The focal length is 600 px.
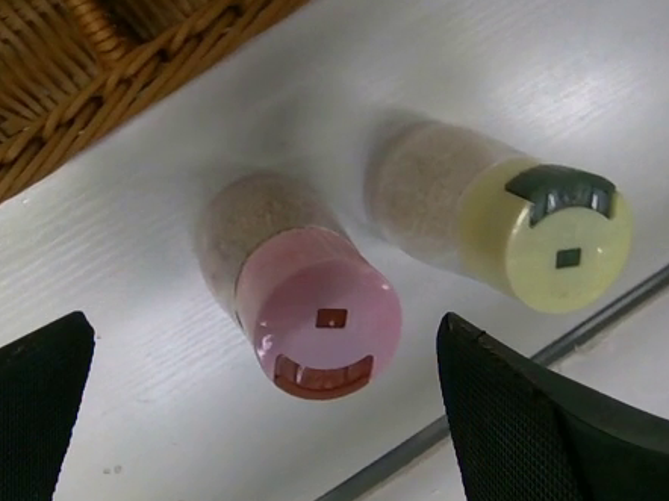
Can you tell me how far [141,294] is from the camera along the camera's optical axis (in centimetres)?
26.5

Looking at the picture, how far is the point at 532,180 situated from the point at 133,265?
0.168m

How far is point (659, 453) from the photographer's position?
2.63 inches

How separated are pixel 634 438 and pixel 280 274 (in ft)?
0.368

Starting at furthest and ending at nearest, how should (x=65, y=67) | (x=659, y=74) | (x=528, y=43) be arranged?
1. (x=659, y=74)
2. (x=528, y=43)
3. (x=65, y=67)

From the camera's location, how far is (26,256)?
24.5 centimetres

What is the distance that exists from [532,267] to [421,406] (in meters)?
0.156

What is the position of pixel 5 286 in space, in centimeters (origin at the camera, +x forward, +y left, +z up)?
(24.6, 14.3, -1.6)

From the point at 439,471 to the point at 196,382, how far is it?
0.148 metres

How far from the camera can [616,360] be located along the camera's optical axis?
350 millimetres

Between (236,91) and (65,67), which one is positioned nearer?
(65,67)

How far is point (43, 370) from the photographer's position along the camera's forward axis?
0.377 feet

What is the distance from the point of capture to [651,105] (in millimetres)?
318

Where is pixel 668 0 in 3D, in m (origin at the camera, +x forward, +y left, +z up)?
(0.304, -0.163, 0.122)

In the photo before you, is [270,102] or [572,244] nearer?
[572,244]

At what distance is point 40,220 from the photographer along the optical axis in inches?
9.56

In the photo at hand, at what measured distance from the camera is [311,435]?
12.27 inches

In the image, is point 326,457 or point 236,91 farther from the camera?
point 326,457

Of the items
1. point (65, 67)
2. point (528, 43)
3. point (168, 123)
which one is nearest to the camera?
point (65, 67)

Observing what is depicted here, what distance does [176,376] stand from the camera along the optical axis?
0.921 feet

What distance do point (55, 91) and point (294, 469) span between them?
21.9 centimetres

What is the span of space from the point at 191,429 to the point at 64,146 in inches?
6.45

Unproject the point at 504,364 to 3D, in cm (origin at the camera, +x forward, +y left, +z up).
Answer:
(10.9, -3.0, -2.0)
